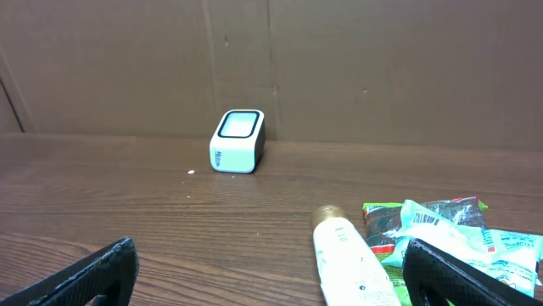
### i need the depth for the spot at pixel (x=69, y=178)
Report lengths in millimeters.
569 mm

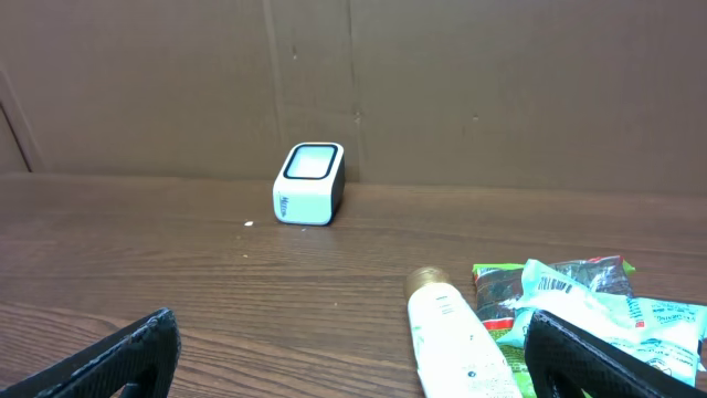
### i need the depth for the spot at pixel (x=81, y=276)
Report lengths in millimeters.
456 mm

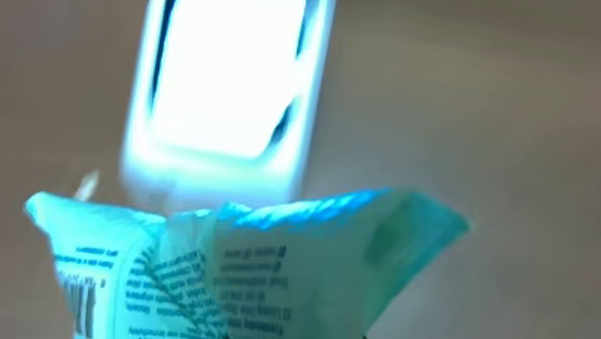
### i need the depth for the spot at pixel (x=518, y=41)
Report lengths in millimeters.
317 mm

